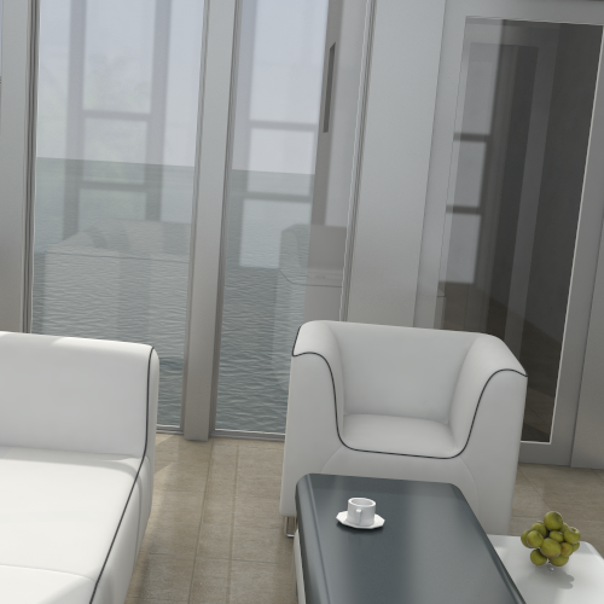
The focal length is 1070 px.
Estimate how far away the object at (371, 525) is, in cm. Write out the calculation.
Edges: (336, 518), (384, 522)
Actual span: about 13.6 cm
Apparent span = sqrt((384 - 336)^2 + (522 - 518)^2) = 48 px
Distance from the camera = focal length * actual span / apparent span = 1070 * 13.6 / 48 = 303.2 cm
